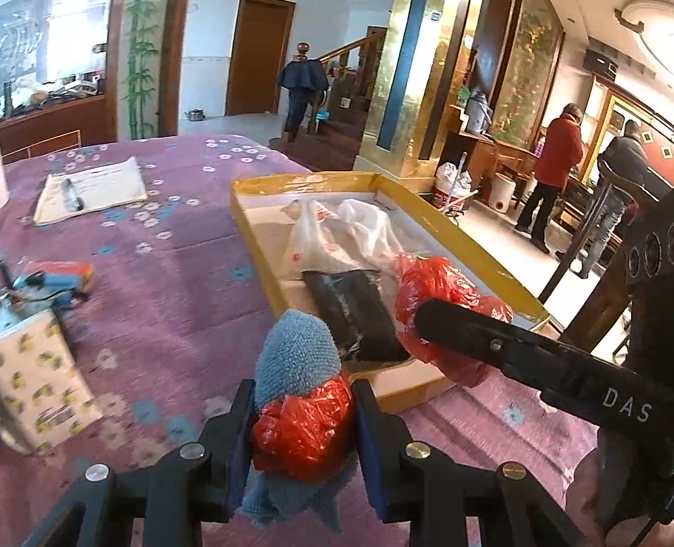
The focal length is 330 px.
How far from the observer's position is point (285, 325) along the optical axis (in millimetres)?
119

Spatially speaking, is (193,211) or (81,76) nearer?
(193,211)

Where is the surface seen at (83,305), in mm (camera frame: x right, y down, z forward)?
(-216, 23, 217)

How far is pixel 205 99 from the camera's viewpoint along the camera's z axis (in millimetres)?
3948

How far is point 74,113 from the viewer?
754mm

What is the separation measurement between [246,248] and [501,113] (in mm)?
3656

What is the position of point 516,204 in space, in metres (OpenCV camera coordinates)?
(2.288, -0.916, 3.628)

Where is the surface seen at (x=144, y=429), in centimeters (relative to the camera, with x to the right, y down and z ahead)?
(-11.7, 9.4, 15.6)

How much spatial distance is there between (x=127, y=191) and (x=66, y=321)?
0.262 metres

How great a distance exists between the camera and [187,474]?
6.0 centimetres

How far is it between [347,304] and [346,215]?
164mm

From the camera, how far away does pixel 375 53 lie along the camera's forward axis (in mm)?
3135

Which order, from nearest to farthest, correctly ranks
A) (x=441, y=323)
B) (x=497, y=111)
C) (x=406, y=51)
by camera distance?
(x=441, y=323) < (x=406, y=51) < (x=497, y=111)

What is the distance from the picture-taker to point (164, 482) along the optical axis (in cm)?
5.6

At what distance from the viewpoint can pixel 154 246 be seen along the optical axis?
30.5 cm

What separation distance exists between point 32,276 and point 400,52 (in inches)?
90.53

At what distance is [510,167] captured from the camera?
11.693 ft

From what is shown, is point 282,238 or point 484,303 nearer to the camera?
point 484,303

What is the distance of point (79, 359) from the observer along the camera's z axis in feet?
0.584

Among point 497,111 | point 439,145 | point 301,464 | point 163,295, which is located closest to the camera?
point 301,464

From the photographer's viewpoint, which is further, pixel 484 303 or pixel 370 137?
pixel 370 137

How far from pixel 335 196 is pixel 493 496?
42.9 centimetres

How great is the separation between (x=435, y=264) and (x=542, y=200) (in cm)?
355.7
